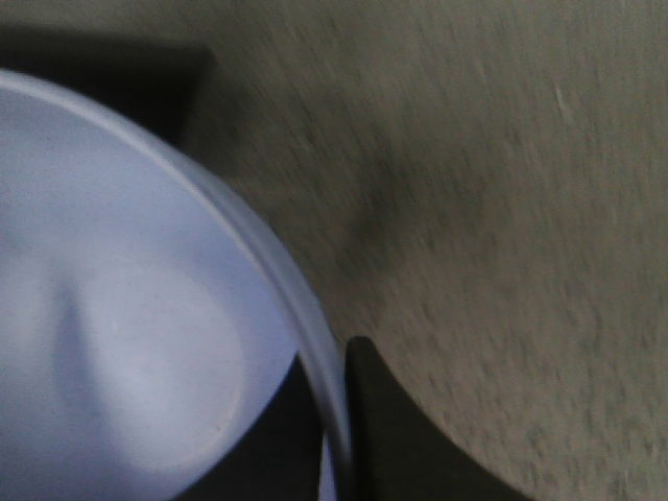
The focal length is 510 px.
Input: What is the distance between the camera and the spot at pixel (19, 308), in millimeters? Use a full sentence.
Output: Looking through the camera, the spot at pixel (19, 308) is about 152mm away.
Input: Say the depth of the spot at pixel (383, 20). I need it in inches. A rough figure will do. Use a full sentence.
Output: The spot at pixel (383, 20) sits 12in from the camera.
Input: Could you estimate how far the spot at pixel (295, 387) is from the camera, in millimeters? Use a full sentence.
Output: The distance from the camera to the spot at pixel (295, 387) is 91mm.
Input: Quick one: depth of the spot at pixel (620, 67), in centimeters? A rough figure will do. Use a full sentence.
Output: The spot at pixel (620, 67) lies at roughly 27cm from the camera.
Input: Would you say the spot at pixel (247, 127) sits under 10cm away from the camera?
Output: No.
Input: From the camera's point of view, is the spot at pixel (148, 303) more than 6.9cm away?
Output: Yes.
